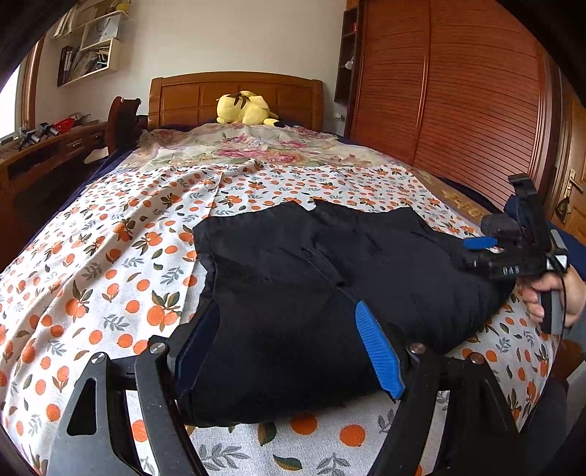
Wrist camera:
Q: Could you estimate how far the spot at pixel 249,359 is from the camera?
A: 141 mm
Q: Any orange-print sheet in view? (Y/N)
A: Y
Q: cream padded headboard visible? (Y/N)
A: N
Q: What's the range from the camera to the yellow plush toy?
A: 1295 mm
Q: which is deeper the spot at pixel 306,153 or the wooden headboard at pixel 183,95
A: the wooden headboard at pixel 183,95
